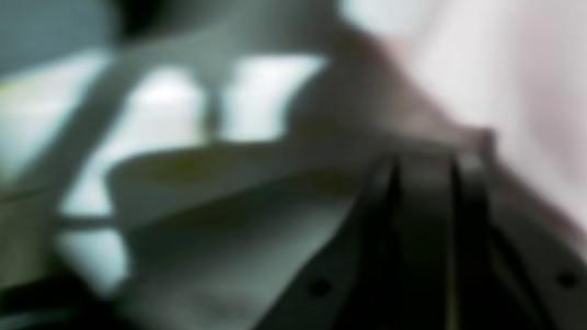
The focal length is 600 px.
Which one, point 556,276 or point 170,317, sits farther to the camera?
point 170,317

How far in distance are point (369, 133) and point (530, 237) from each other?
5.2cm

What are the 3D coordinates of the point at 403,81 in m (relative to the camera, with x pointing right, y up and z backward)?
(0.024, 0.018, -0.129)

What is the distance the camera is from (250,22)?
121 millimetres

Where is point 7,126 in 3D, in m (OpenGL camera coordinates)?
(-0.049, 0.006, -0.122)

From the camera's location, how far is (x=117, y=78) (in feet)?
0.396

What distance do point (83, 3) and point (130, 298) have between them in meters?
0.059

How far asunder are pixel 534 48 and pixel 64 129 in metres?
0.098

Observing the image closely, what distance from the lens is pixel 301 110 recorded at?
128 mm

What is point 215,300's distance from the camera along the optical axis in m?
0.138

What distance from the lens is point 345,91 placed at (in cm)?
12.8

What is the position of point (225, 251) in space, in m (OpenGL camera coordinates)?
(-0.014, -0.019, -0.135)

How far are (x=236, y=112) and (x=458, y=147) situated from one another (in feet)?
0.163

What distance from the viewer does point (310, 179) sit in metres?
0.133

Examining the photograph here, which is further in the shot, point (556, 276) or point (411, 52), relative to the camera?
point (411, 52)

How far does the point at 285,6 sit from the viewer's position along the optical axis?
0.121 meters

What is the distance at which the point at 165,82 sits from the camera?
122 mm

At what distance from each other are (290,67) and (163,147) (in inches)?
1.14

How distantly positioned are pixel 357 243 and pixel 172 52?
0.053 m

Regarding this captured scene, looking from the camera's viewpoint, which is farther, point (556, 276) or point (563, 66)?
point (563, 66)

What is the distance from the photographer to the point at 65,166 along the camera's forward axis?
125 millimetres
